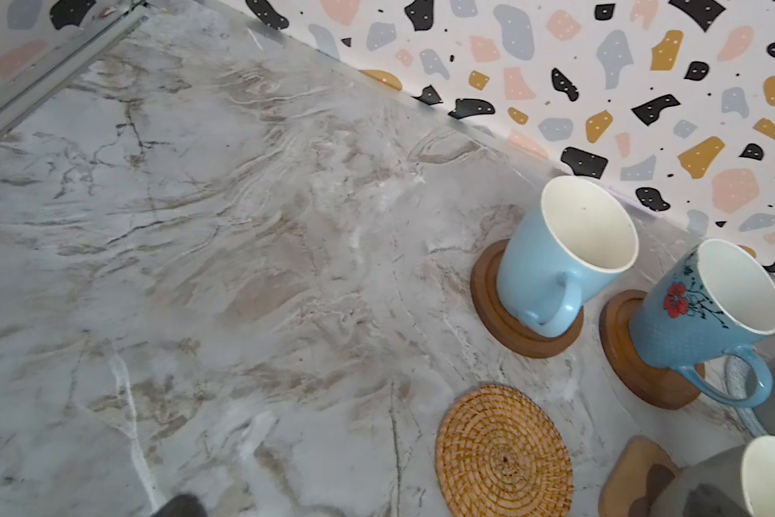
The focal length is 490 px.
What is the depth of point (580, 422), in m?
0.40
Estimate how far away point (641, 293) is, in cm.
48.7
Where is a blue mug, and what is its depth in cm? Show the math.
Location: (714, 306)
Opposite edges: (688, 379), (752, 257)
Size in pixels = √((752 − 688)² + (379 − 257)²) = 138 px
Real size ≈ 11.1 cm
Depth = focal length × real size / size in pixels = 490 × 11.1 / 138 = 39.4 cm
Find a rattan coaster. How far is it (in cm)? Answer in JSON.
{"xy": [501, 452], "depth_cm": 35.3}
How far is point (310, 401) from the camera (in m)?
0.33
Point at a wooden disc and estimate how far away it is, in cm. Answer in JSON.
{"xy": [506, 327], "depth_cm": 40.8}
